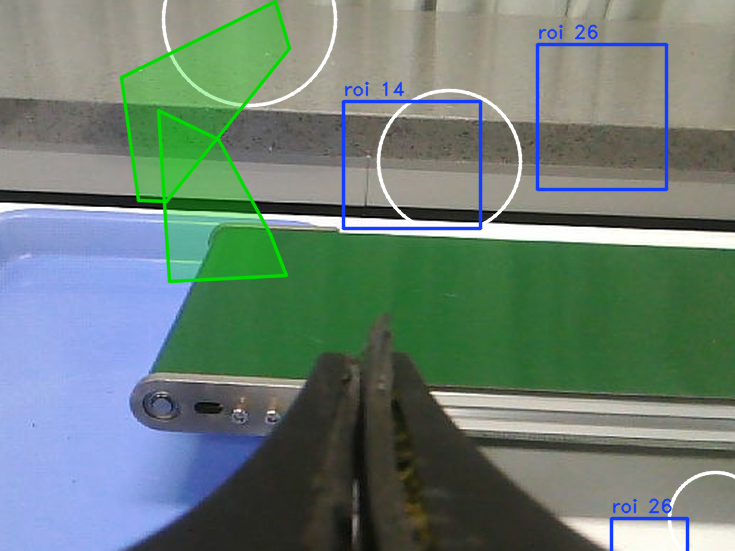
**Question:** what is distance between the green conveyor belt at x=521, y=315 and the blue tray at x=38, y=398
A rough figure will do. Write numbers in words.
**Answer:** Twenty-six centimetres

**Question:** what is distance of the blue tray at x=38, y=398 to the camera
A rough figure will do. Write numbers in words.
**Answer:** Thirty-eight centimetres

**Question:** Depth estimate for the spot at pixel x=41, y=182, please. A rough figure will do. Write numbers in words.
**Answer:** Sixty centimetres

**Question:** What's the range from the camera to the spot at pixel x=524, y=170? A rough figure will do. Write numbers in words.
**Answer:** Sixty-one centimetres

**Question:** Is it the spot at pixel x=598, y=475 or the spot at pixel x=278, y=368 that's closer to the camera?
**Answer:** The spot at pixel x=278, y=368

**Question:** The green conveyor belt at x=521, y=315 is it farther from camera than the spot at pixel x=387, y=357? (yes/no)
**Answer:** Yes

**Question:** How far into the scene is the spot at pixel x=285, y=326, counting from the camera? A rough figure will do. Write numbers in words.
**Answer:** Thirty-four centimetres

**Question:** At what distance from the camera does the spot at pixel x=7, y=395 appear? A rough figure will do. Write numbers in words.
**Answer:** Thirty-eight centimetres

